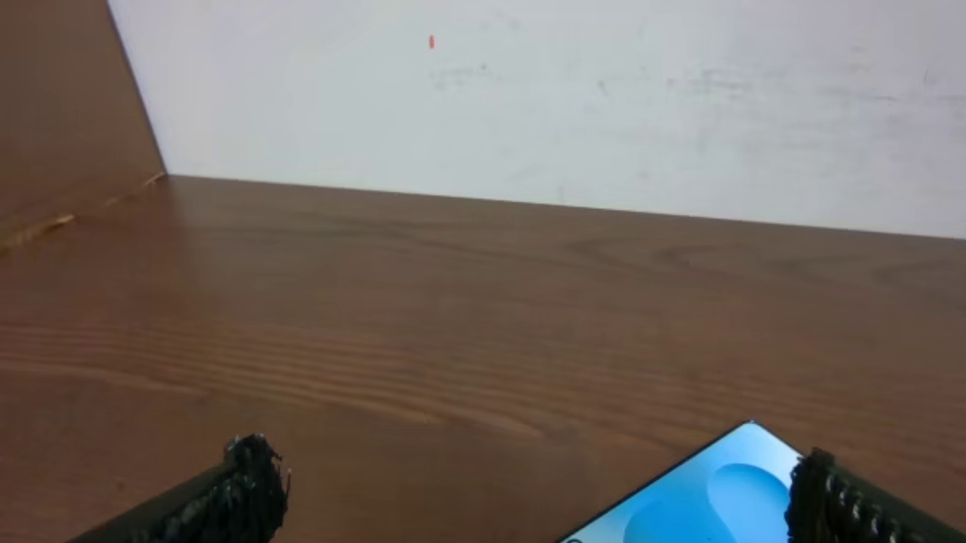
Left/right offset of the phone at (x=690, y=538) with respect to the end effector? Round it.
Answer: Right: 0.08 m
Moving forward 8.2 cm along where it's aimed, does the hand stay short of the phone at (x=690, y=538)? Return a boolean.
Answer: True
